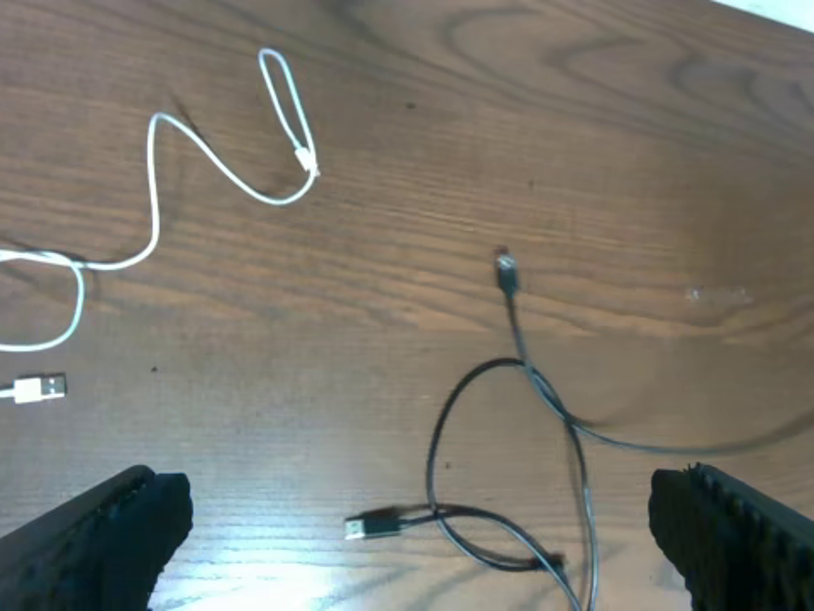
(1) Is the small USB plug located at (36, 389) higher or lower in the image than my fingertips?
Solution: Higher.
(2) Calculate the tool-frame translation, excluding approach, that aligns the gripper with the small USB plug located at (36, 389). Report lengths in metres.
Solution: Left 0.242 metres, down 0.125 metres.
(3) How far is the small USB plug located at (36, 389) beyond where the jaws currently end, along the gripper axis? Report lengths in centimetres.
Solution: About 21.2 centimetres.
